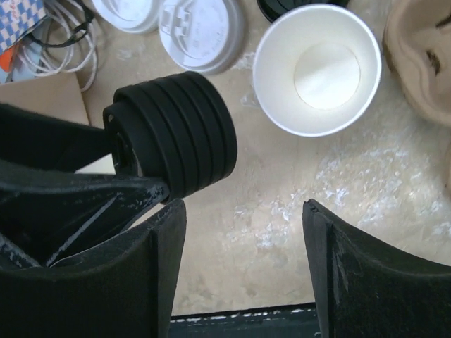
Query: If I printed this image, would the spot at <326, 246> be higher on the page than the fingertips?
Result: No
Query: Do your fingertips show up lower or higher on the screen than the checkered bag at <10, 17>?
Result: Lower
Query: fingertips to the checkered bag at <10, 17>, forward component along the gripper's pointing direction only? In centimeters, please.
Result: 30.4 centimetres
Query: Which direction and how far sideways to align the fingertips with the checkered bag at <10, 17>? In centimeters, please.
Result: Left by 29.3 centimetres
